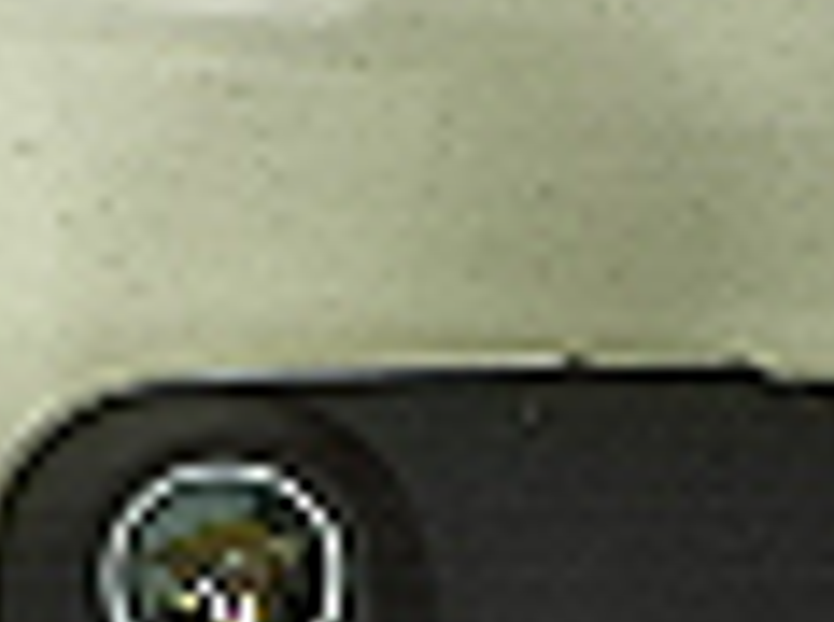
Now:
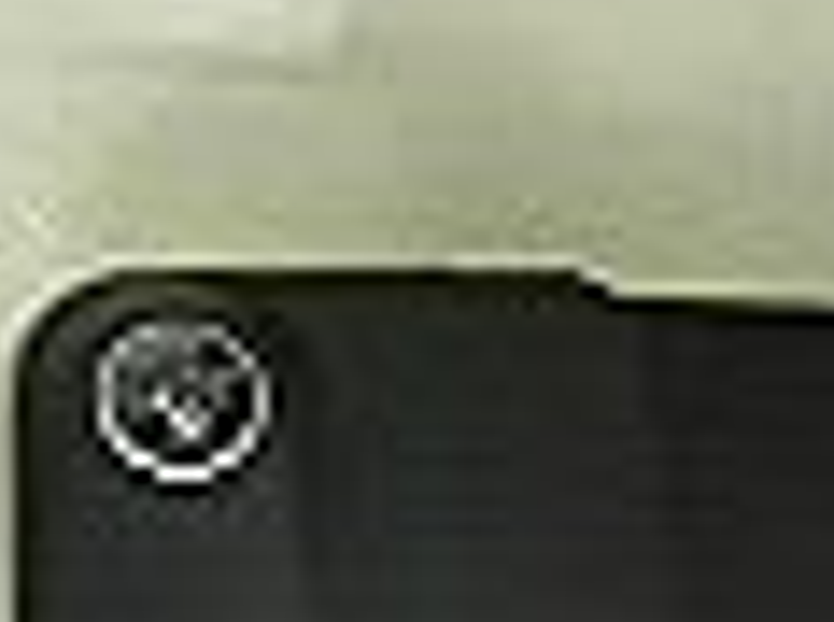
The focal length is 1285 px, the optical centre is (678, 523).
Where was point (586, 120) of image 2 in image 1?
[683, 119]
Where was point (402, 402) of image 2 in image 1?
[524, 557]
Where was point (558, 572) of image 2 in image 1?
out of view
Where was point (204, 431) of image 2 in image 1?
out of view
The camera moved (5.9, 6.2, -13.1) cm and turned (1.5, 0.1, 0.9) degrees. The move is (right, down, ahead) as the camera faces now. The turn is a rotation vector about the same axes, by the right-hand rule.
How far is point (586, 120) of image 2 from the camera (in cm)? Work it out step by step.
Match in image 1: (683, 119)
Lens distortion: small
With the camera's turn undone = (683, 119) rotated by (-1.5, -0.1, -0.9) degrees = (675, 156)
Parallax in x = 675 - 586 = 89 px
Pixels from centre = 675 - 678 = -3 px
Depth = (focal length · move right - pixels from centre · move ahead) / parallax = (1285 · 5.9 - (-3) · (-13.1)) / 89 = (7581.5 - 39.3) / 89 = 7542.2 / 89 = 84.7 cm
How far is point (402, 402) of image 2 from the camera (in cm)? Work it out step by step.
Match in image 1: (524, 557)
Lens distortion: small
With the camera's turn undone = (524, 557) rotated by (-1.5, -0.1, -0.9) degrees = (522, 593)
Parallax in y = 593 - 402 = 191 px
Pixels from centre = 593 - 523 = 70 px
Depth = (focal length · move down - pixels from centre · move ahead) / parallax = (1285 · 6.2 - 70 · (-13.1)) / 191 = (7967 - (-917)) / 191 = 8884 / 191 = 46.5 cm
